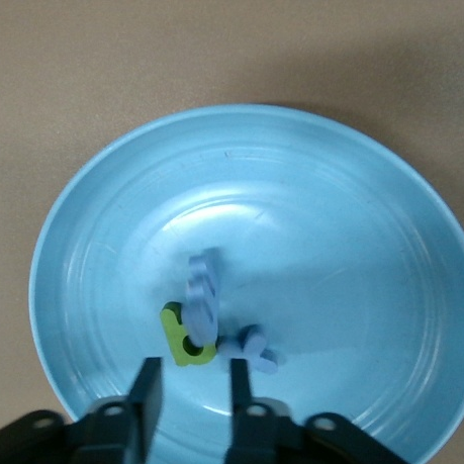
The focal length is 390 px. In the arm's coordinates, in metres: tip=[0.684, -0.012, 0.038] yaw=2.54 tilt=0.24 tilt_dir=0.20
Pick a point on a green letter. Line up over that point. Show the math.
Green letter: pixel (185, 342)
Spot straight below the gripper: (207, 358)
Error right in the image ≈ -0.012 m
Error up in the image ≈ 0.006 m
Image right, in the arm's axes = (cos(yaw), sin(yaw)) = (cos(2.54), sin(2.54)) = (-0.824, 0.566)
Image up, in the arm's axes = (-sin(yaw), cos(yaw)) = (-0.566, -0.824)
Move = error right · image right + error up · image up = -0.012 · (-0.824, 0.566) + 0.006 · (-0.566, -0.824) = (0.006, -0.012) m
Target = tip + move = (0.684, -0.012) + (0.006, -0.012) = (0.690, -0.024) m
Distance to move = √(0.006² + (-0.012)²) = 0.013 m
Lined up before moving (within 0.02 m)? 0.013 < 0.02, so yes
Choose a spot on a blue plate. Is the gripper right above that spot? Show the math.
Blue plate: pixel (347, 202)
Spot straight below the gripper: (207, 358)
Error right in the image ≈ 0.062 m
Error up in the image ≈ 0.076 m
Image right, in the arm's axes = (cos(yaw), sin(yaw)) = (cos(2.54), sin(2.54)) = (-0.824, 0.566)
Image up, in the arm's axes = (-sin(yaw), cos(yaw)) = (-0.566, -0.824)
Move = error right · image right + error up · image up = 0.062 · (-0.824, 0.566) + 0.076 · (-0.566, -0.824) = (-0.094, -0.028) m
Target = tip + move = (0.684, -0.012) + (-0.094, -0.028) = (0.590, -0.040) m
Distance to move = √((-0.094)² + (-0.028)²) = 0.098 m
Lined up (within 0.02 m)? 0.098 ≥ 0.02, so no
